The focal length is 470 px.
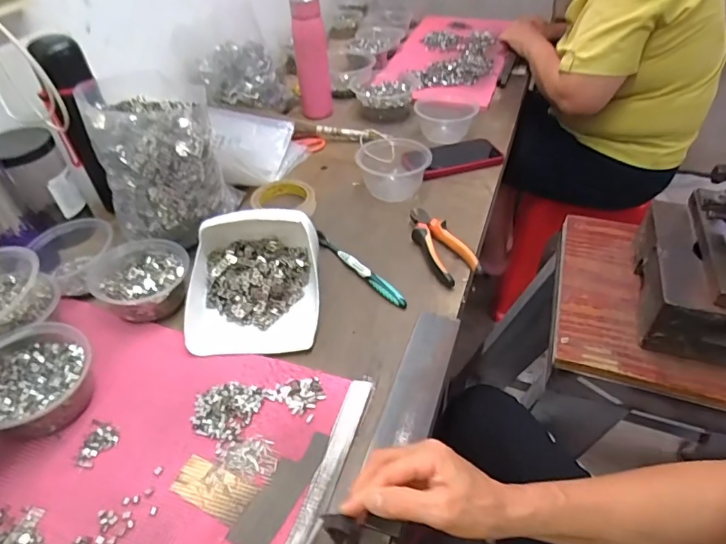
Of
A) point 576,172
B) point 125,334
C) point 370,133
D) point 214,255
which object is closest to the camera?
point 125,334

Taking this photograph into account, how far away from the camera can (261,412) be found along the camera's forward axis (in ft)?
1.536

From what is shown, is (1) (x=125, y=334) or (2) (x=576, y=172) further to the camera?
(2) (x=576, y=172)

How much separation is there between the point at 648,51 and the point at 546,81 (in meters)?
0.181

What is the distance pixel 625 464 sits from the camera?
109.6 cm

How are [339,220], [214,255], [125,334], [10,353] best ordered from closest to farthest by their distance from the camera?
1. [10,353]
2. [125,334]
3. [214,255]
4. [339,220]

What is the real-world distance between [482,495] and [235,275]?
369 mm

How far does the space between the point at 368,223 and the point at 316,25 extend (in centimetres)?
42.6

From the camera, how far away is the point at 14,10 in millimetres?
618

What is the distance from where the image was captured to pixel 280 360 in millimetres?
513

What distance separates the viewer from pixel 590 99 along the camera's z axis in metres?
0.926

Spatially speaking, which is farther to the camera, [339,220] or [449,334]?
[339,220]

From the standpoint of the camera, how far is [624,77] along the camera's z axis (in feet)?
2.956

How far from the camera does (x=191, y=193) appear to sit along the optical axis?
1.923 feet

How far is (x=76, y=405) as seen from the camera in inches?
17.95

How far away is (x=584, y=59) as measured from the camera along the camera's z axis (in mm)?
887

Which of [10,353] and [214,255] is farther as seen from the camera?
[214,255]

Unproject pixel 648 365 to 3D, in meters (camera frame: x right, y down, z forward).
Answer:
(0.330, 0.108, 0.542)

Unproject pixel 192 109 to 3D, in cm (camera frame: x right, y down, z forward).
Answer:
(-21.2, -20.2, 58.4)

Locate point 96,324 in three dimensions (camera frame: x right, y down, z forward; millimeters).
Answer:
(-316, 63, 558)

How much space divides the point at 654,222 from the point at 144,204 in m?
0.641

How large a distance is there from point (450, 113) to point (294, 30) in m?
0.335

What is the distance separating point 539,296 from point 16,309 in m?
0.771
